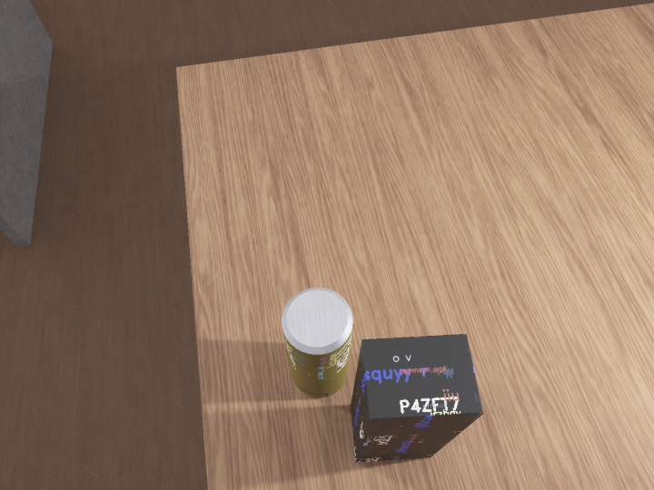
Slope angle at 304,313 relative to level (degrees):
0 deg
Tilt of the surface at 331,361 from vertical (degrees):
0 deg
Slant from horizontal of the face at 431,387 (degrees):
0 deg
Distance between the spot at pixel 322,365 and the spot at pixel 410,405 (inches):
4 in
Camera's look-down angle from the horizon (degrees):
59 deg
